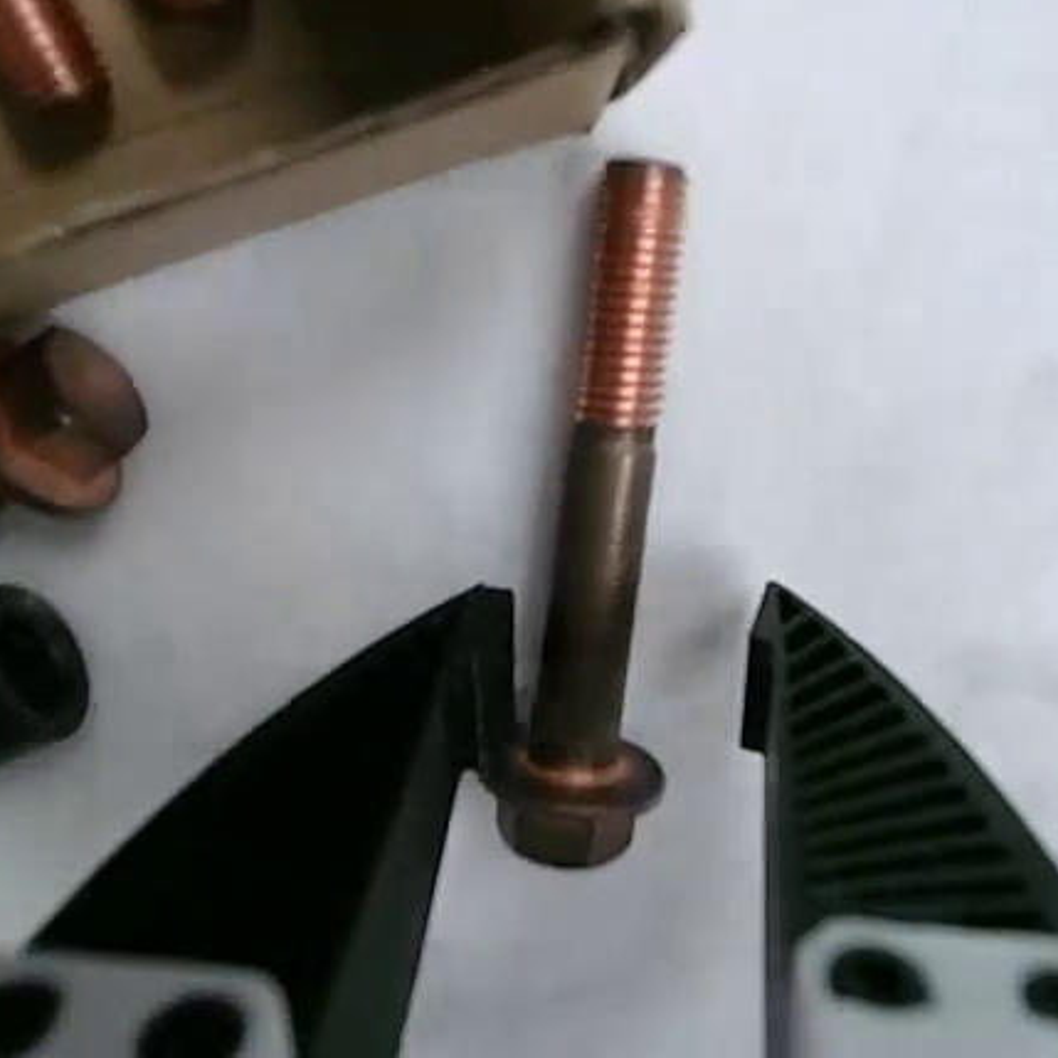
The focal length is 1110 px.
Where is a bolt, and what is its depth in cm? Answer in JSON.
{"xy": [610, 469], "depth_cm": 13.7}
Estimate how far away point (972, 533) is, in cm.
14.0
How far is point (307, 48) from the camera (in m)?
0.138
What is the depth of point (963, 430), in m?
0.138
